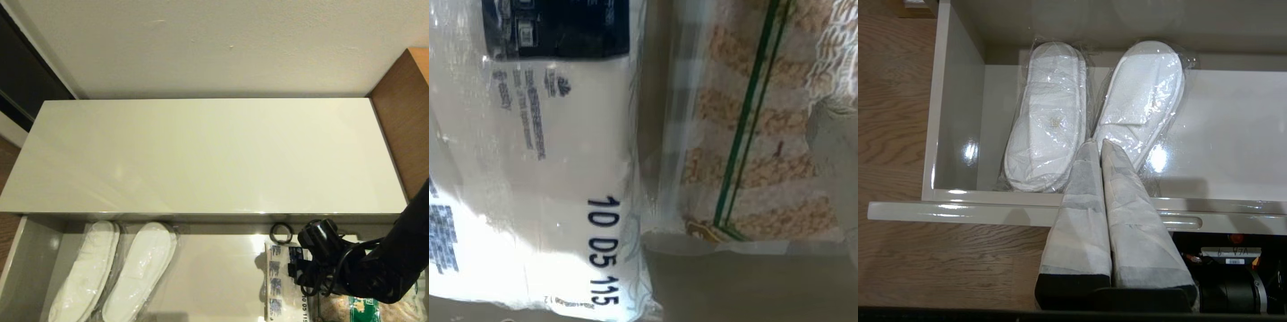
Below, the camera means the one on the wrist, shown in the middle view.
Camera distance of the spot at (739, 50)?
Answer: About 17.1 cm.
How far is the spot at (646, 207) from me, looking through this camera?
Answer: About 23.1 cm.
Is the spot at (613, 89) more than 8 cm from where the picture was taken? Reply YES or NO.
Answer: YES.
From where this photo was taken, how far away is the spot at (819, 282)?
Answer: About 25.3 cm.
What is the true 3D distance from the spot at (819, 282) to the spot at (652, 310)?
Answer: About 7.0 cm.
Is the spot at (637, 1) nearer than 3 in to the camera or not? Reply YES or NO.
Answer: NO.
